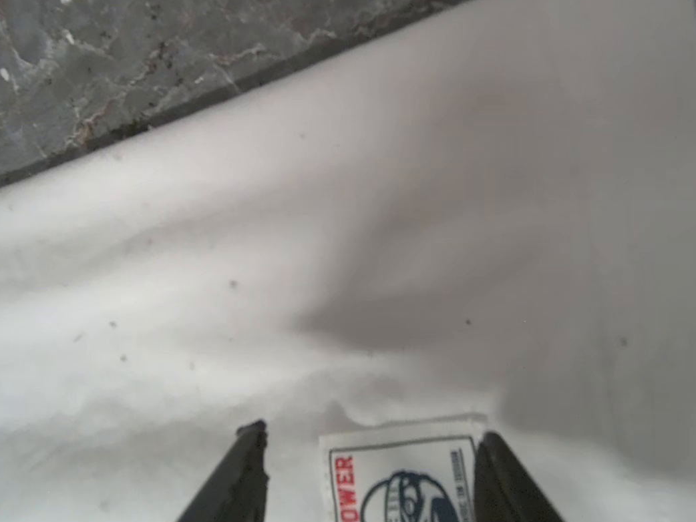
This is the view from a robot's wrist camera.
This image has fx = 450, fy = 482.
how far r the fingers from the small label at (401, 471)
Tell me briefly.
About 2 cm from the small label.
